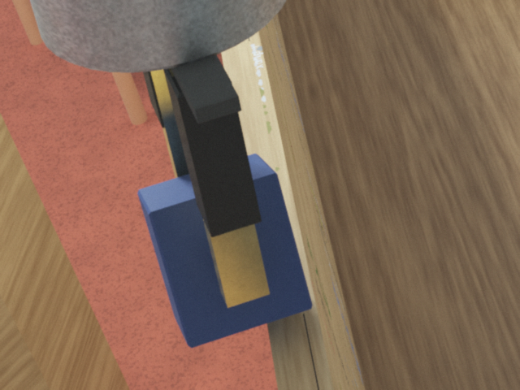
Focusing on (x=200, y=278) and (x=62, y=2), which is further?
(x=200, y=278)

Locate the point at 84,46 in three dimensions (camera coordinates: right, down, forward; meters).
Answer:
(-0.054, -0.045, 0.433)

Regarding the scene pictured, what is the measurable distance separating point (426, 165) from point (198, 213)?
1.520 feet

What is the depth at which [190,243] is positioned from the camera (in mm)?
505

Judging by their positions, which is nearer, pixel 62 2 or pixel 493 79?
pixel 62 2

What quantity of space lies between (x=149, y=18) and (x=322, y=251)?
0.336 meters

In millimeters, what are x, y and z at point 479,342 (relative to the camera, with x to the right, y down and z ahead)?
(127, 85, 816)

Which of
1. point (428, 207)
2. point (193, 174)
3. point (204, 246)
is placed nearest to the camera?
point (193, 174)

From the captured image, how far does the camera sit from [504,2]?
1.065m

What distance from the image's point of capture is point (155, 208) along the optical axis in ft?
1.648

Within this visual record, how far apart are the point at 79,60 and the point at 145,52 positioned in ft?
0.079

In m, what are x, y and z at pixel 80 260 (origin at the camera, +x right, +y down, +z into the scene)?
(-0.267, 0.097, 2.108)

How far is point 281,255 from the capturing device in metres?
0.513

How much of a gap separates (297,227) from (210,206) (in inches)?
5.03

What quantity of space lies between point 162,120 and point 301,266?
2.91 inches

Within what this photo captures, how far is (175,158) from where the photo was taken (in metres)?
0.530

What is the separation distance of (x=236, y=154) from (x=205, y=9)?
51mm

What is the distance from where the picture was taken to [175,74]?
0.437m

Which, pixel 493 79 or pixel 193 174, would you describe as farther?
pixel 493 79

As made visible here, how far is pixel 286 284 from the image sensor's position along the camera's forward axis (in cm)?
51.6

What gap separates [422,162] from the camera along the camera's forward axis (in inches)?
37.37

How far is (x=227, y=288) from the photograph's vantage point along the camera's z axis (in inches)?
19.38

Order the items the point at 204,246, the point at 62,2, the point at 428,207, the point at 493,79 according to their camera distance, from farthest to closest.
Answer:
1. the point at 493,79
2. the point at 428,207
3. the point at 204,246
4. the point at 62,2
